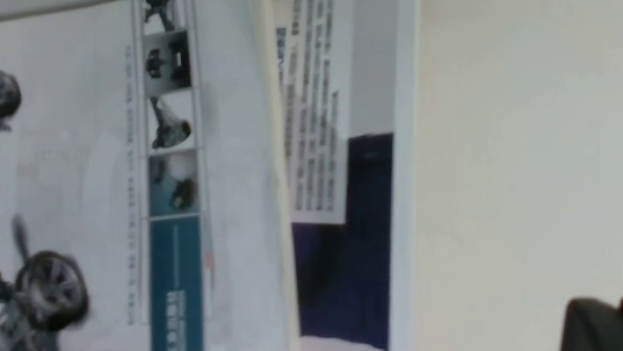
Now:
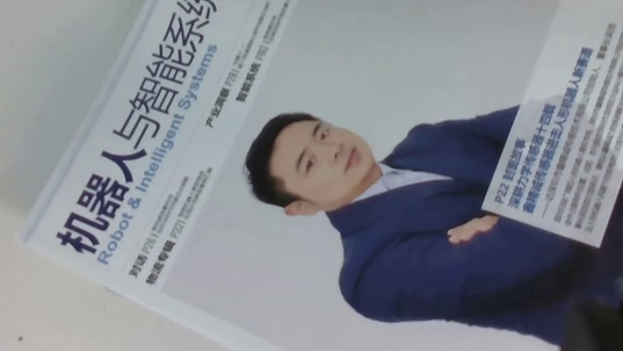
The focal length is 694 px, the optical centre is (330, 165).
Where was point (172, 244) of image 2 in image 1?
out of view
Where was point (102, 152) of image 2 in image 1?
out of view
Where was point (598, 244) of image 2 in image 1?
[342, 220]
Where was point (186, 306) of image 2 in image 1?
out of view
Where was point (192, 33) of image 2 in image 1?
out of view
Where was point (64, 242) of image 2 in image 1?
out of view
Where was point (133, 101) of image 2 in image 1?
out of view
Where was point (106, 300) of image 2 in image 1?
out of view
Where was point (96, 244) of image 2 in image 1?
out of view
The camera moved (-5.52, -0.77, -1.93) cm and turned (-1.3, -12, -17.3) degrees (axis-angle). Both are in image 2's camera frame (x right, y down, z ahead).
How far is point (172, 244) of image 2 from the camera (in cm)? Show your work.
In image 1: out of view, so can't triangulate
Depth by eye ~ 34.6 cm
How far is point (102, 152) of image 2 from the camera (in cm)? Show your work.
In image 1: out of view, so can't triangulate
Depth by eye ~ 37.7 cm
